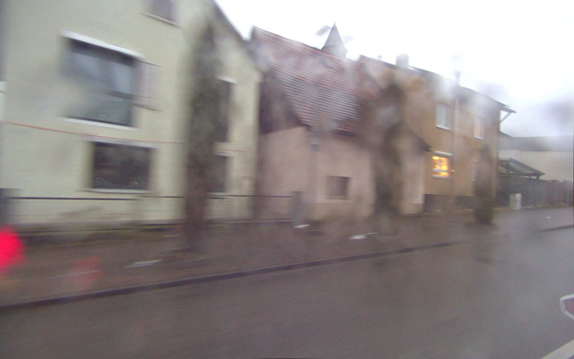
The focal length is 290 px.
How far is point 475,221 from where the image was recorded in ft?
34.2

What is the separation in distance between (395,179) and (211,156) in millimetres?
4691

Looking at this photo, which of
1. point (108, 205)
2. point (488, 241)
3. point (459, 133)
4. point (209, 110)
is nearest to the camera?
point (209, 110)

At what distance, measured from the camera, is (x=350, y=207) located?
39.2ft

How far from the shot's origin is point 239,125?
37.0ft

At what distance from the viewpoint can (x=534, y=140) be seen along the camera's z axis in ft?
110

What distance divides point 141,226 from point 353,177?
314 inches

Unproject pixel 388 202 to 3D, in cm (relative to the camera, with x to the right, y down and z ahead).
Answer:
(255, 51, 754)

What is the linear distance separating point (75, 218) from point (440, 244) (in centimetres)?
996

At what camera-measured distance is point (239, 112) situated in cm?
1125

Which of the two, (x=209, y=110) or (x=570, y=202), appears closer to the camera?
(x=209, y=110)

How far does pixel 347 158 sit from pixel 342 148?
470mm

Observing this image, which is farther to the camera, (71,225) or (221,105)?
(71,225)

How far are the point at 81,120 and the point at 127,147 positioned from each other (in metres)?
1.34

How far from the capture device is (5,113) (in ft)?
24.1

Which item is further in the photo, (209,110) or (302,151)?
(302,151)

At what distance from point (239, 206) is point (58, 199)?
5.48 meters

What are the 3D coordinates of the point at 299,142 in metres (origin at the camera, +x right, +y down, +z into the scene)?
(0.36, -1.34, 10.55)

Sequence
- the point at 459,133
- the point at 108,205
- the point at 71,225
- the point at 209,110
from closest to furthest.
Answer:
the point at 209,110 < the point at 71,225 < the point at 108,205 < the point at 459,133

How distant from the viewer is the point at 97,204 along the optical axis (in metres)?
8.57

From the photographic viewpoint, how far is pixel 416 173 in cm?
1433

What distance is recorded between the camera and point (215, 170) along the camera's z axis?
214 inches

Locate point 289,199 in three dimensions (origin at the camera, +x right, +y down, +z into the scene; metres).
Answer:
(0.02, 0.63, 11.00)
